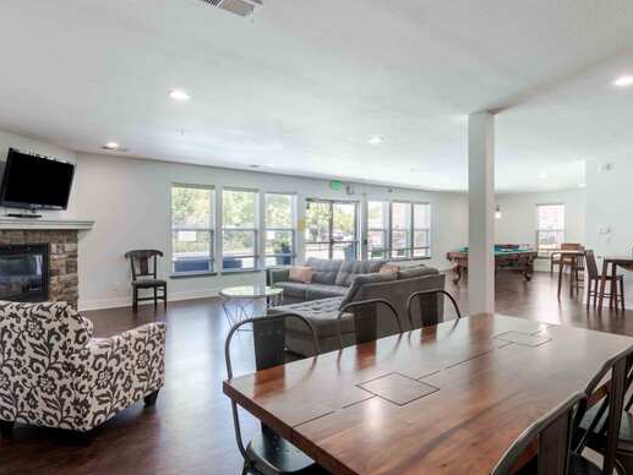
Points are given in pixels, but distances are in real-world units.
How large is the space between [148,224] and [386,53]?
5591 mm

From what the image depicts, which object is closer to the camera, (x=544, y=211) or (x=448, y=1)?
(x=448, y=1)

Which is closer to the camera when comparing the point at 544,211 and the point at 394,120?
the point at 394,120

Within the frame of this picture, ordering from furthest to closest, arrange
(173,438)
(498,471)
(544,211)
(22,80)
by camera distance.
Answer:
(544,211) > (22,80) > (173,438) > (498,471)

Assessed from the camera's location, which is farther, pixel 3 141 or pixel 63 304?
pixel 3 141

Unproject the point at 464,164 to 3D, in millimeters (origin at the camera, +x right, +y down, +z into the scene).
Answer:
(2671, -1314, 7238)

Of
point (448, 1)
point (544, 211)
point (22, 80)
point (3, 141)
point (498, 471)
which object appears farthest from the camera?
point (544, 211)

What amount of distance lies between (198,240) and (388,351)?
6.33 m

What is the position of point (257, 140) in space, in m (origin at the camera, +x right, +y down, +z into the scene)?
(-0.78, -1.29, 5.42)

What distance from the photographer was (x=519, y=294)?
312 inches

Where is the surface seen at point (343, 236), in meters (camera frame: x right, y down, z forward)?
(0.68, -0.02, 10.09)

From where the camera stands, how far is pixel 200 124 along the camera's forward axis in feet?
15.3

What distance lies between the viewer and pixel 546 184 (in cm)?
1032

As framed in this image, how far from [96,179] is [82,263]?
135 centimetres

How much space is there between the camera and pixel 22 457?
2.38 meters

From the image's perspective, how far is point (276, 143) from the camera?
563cm

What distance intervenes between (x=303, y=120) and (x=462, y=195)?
976 centimetres

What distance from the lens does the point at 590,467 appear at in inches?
56.5

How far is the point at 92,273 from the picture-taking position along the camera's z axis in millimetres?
6563

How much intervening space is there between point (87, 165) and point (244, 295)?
3.67 m

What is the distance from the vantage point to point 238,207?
811 cm

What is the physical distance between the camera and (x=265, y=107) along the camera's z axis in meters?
4.00

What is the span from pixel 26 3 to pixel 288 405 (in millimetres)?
2485
